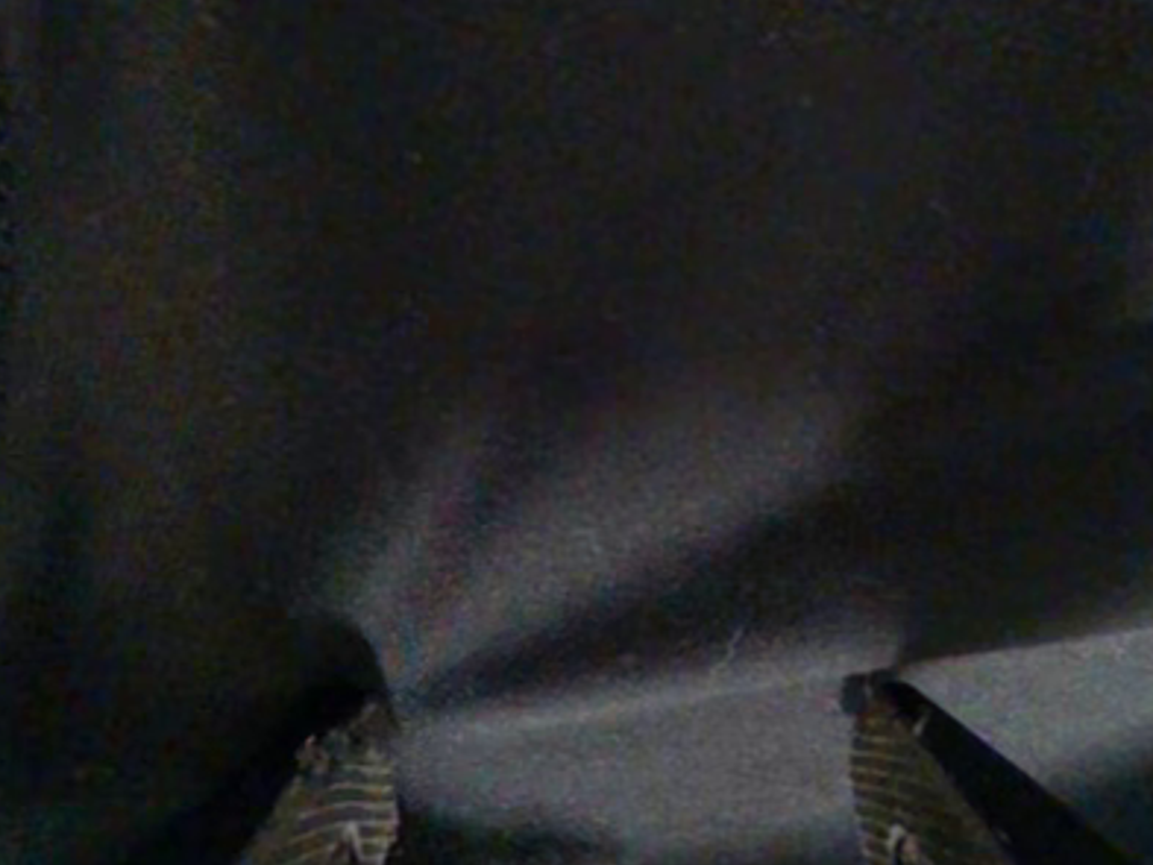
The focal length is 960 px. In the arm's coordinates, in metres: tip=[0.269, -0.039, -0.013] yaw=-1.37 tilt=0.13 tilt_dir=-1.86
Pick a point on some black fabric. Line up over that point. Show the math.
Black fabric: at (743, 288)
Going straight down, the gripper lands at: (611, 708)
Error right in the image ≈ 0.012 m
Error up in the image ≈ 0.044 m
Image right, in the arm's axes = (cos(yaw), sin(yaw)) = (cos(-1.37), sin(-1.37)) = (0.199, -0.980)
Image up, in the arm's axes = (-sin(yaw), cos(yaw)) = (0.980, 0.199)
Move = error right · image right + error up · image up = 0.012 · (0.199, -0.980) + 0.044 · (0.980, 0.199) = (0.046, -0.003) m
Goal = tip + move = (0.269, -0.039) + (0.046, -0.003) = (0.315, -0.042) m
Length of the move = √(0.046² + (-0.003)²) = 0.046 m
Lined up to begin with (within 0.02 m)? 0.046 ≥ 0.02, so no
